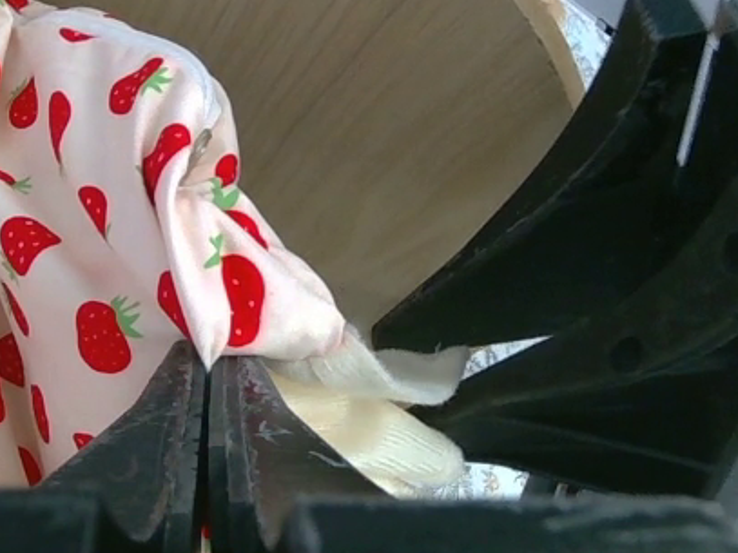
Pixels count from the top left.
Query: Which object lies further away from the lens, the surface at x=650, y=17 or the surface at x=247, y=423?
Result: the surface at x=650, y=17
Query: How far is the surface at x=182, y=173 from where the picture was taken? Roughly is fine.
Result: ~14 cm
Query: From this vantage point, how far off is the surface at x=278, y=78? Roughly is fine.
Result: ~28 cm
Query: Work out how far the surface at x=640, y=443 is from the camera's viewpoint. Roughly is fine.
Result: ~21 cm
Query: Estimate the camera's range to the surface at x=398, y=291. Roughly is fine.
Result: ~35 cm
